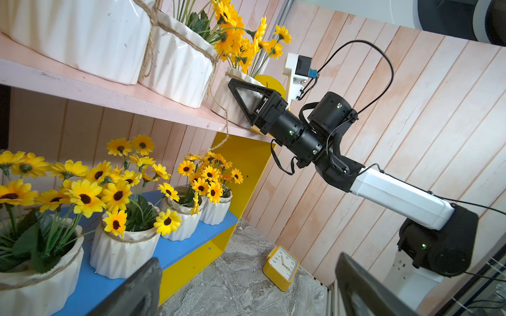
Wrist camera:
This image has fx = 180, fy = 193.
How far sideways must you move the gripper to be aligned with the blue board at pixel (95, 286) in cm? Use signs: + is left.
21.5
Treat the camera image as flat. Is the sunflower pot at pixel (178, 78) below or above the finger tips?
above
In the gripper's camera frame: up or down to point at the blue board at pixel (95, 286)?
down
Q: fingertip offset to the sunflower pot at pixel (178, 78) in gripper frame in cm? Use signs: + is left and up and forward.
(8.6, 7.6, 17.3)
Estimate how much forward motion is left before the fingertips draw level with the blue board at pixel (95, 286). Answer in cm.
8.5
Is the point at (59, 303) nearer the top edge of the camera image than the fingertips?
no
